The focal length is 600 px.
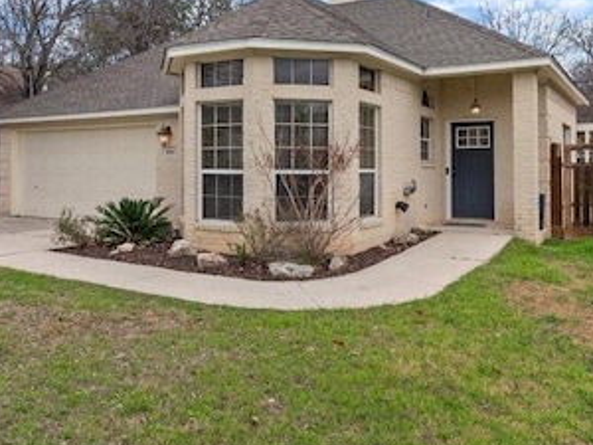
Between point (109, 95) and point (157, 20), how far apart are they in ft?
33.5

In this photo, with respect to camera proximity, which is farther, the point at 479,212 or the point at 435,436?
the point at 479,212

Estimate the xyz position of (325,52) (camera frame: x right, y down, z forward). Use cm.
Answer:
(41, -254, 870)

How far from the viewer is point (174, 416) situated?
147 inches

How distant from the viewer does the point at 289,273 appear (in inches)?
303

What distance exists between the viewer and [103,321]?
222 inches

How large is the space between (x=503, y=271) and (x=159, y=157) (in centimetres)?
758

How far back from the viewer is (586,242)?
35.6ft

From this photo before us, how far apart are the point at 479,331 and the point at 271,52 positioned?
16.5 ft

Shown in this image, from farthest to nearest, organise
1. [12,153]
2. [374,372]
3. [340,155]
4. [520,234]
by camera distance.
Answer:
[12,153]
[520,234]
[340,155]
[374,372]

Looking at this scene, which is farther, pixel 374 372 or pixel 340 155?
pixel 340 155

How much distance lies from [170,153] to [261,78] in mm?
4227

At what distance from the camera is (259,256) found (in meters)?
8.32

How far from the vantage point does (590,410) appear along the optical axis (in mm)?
4073

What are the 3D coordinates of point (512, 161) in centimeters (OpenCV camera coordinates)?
(404, -119, 1138)

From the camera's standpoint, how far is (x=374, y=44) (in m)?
9.02

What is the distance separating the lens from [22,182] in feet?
48.8

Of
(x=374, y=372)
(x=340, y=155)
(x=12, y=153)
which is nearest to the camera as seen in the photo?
(x=374, y=372)

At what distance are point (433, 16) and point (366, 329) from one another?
9533 millimetres

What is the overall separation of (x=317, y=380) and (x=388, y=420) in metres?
0.68

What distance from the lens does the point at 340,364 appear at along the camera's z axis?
460 cm

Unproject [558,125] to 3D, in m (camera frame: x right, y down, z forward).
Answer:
(5.27, -2.00, 12.23)

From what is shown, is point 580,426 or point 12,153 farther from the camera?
point 12,153
